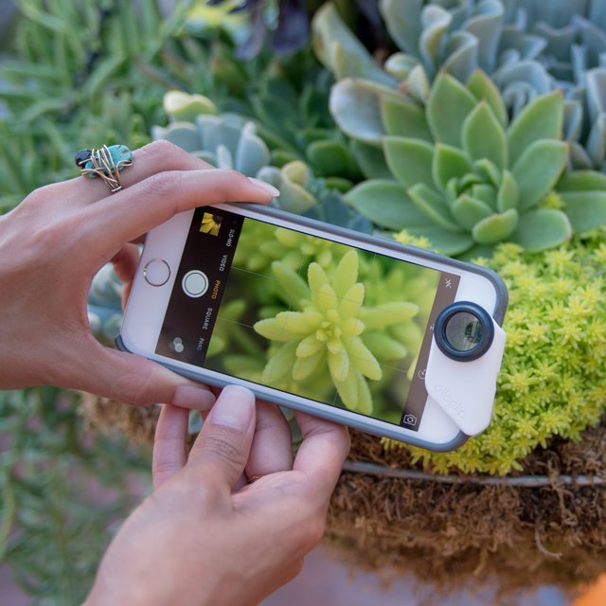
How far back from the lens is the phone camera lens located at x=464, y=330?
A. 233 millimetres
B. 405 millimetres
B. 405 millimetres
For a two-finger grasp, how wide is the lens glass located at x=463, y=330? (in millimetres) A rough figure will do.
15 millimetres
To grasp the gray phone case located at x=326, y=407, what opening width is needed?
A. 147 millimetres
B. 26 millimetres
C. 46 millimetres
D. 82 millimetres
D. 82 millimetres
